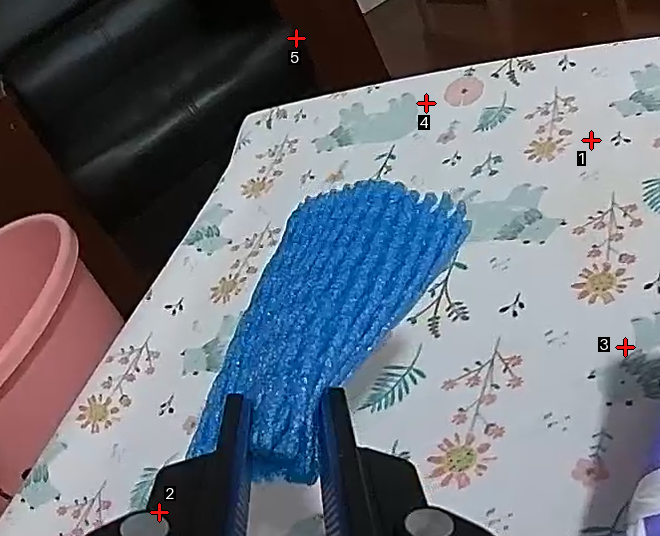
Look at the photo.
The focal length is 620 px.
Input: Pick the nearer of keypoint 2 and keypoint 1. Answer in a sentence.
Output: When keypoint 2 and keypoint 1 are compared by distance to the camera, the closer is keypoint 2.
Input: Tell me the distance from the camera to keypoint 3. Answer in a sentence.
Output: The depth at keypoint 3 is 7.5 inches.
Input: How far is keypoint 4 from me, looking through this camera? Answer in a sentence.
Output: The depth at keypoint 4 is 13.8 inches.
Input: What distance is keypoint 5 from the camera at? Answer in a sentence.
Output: The distance between the lens and keypoint 5 is 47.4 inches.
